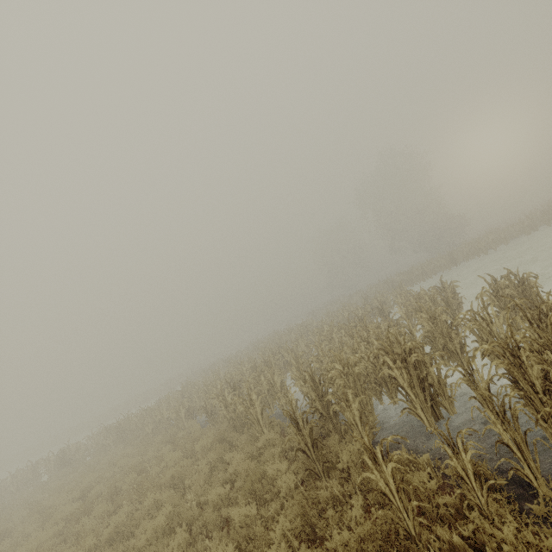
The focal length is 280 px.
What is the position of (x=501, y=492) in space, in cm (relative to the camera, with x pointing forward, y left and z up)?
(381, -312, -300)

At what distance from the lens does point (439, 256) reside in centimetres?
2895

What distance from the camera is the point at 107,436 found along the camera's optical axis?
19.1 m

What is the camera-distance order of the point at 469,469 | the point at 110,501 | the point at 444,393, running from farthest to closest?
the point at 110,501, the point at 444,393, the point at 469,469

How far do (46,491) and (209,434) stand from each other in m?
12.7

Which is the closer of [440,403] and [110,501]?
[440,403]

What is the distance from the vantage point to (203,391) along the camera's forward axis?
1596cm

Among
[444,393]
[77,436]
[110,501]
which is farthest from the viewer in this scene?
[77,436]

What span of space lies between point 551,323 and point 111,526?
10177mm

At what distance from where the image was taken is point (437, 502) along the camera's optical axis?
3869mm

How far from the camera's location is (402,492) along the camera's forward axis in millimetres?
3729

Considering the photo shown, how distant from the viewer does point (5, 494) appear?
19703 millimetres

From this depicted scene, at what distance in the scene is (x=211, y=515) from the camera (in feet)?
19.1

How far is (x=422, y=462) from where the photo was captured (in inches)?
186

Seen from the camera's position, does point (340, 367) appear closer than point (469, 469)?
No

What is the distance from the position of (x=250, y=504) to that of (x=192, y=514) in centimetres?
174

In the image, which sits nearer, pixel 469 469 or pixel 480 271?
pixel 469 469

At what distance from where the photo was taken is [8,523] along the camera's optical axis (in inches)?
502

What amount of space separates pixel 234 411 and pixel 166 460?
2.99 metres
